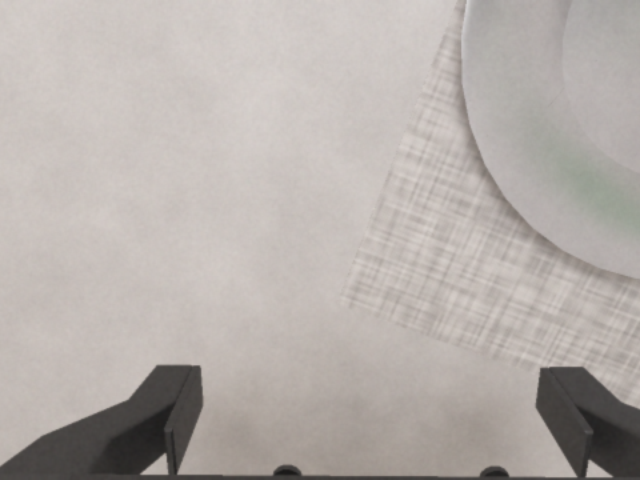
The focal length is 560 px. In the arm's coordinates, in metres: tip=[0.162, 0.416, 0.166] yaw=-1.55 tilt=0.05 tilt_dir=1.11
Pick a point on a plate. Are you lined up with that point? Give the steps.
Plate: pixel (622, 128)
Going straight down, the gripper lands at: (363, 241)
Error right in the image ≈ 0.112 m
Error up in the image ≈ 0.055 m
Image right, in the arm's axes = (cos(yaw), sin(yaw)) = (cos(-1.55), sin(-1.55)) = (0.021, -1.000)
Image up, in the arm's axes = (-sin(yaw), cos(yaw)) = (1.000, 0.021)
Move = error right * image right + error up * image up = 0.112 * (0.021, -1.000) + 0.055 * (1.000, 0.021) = (0.057, -0.111) m
New position = tip + move = (0.162, 0.416) + (0.057, -0.111) = (0.219, 0.305) m
Distance to move = sqrt(0.057^2 + (-0.111)^2) = 0.125 m
Lined up (within 0.02 m)? 0.125 >= 0.02, so no
